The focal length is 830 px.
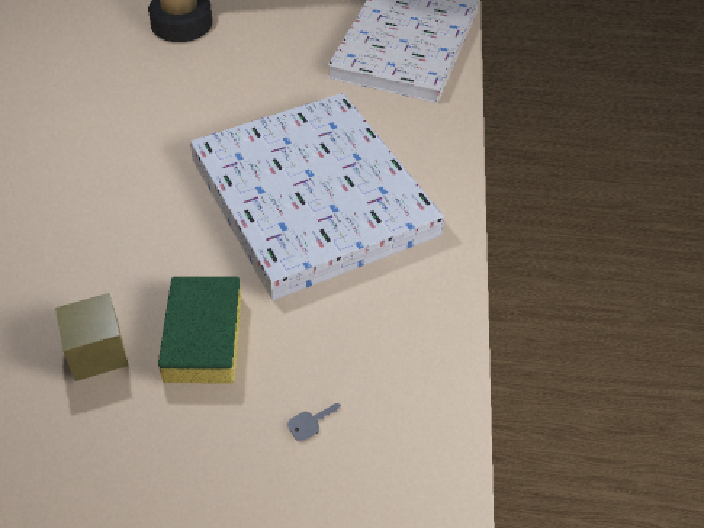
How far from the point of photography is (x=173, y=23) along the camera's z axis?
107.3 centimetres

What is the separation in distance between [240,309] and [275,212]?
0.372 ft

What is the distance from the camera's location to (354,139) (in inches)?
36.92

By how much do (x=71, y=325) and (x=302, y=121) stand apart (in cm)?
36.8

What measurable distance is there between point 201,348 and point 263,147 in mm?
275

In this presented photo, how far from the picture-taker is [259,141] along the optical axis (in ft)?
3.06

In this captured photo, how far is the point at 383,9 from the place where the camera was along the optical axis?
3.698ft

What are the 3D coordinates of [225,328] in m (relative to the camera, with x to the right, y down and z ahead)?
(-0.118, 0.060, 0.766)

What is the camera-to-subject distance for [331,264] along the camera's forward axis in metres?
0.83

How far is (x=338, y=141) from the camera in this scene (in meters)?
0.94

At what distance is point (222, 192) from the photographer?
2.881 ft

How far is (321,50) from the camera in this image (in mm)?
1097

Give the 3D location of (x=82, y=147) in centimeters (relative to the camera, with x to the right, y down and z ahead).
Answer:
(-32.2, -13.9, 96.1)
